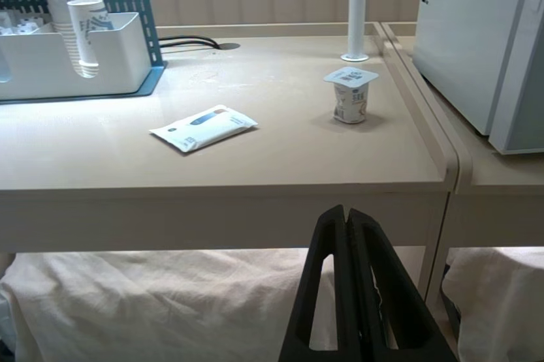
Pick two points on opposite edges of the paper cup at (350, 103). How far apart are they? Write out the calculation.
Real size: about 4.9 cm
Edge pixels: (350, 123), (351, 88)
Size in pixels = sqrt((351 - 350)^2 + (123 - 88)^2) = 35 px
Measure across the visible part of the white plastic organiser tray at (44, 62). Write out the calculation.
Real size: about 9.9 cm
Edge pixels: (41, 33), (49, 97)
Size in pixels = sqrt((49 - 41)^2 + (97 - 33)^2) = 64 px
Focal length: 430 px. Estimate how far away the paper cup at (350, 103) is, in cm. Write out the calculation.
Distance from the camera = focal length * real size / size in pixels = 430 * 4.9 / 35 = 60.2 cm
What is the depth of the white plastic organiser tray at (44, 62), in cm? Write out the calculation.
Distance from the camera = focal length * real size / size in pixels = 430 * 9.9 / 64 = 66.5 cm
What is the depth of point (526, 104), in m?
0.478
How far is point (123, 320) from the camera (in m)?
0.812
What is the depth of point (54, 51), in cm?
67.4
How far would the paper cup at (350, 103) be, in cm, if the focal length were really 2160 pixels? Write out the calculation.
Distance from the camera = focal length * real size / size in pixels = 2160 * 4.9 / 35 = 302.4 cm
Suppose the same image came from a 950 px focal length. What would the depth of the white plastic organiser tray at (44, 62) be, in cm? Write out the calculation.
Distance from the camera = focal length * real size / size in pixels = 950 * 9.9 / 64 = 147.0 cm
